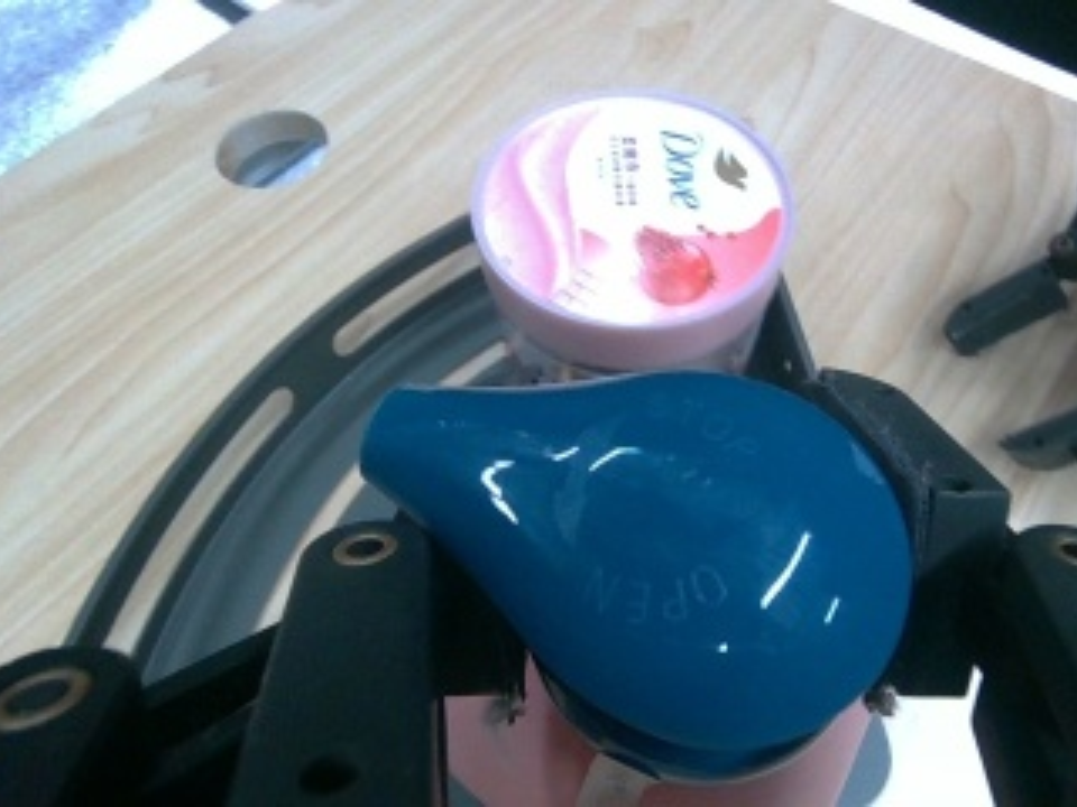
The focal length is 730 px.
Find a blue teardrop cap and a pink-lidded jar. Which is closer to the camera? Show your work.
Blue teardrop cap: pixel (657, 569), depth ≈ 6.9 cm
Pink-lidded jar: pixel (631, 216), depth ≈ 21.4 cm
Comparison: 6.9 < 21.4
Answer: blue teardrop cap
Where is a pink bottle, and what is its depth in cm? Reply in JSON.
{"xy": [691, 764], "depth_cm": 7.0}
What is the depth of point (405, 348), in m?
0.27
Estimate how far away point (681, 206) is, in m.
0.22
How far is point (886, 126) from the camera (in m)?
0.34
